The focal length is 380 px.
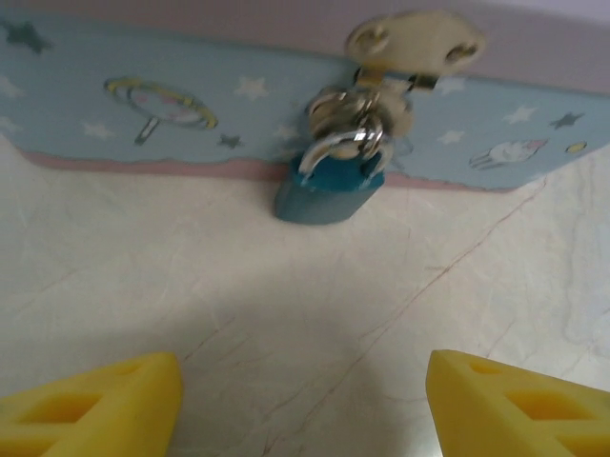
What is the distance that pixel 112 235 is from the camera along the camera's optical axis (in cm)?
10.1

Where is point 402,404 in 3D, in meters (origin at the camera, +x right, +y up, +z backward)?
(0.030, -0.050, -0.107)

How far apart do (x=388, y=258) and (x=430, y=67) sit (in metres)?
0.07

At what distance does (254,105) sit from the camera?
0.08 meters

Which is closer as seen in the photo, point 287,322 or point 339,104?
point 339,104

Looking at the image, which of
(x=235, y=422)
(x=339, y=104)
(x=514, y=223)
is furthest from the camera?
(x=514, y=223)

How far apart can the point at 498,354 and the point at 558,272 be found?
41mm

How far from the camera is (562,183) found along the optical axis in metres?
0.14

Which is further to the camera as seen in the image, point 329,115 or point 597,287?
point 597,287

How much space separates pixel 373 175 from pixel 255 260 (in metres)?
0.04

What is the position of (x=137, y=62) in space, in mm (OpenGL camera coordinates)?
(-28, 29, -64)

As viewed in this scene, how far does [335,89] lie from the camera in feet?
0.23

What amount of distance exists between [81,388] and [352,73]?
79 mm

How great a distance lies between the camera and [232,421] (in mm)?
95

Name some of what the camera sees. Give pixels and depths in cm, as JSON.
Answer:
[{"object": "small blue padlock", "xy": [329, 195], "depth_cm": 9.5}, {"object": "pale blue cartoon tin", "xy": [124, 106], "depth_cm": 7.5}]

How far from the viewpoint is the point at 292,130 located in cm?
8.7

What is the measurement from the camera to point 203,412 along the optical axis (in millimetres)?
94

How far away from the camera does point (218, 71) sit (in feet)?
0.22
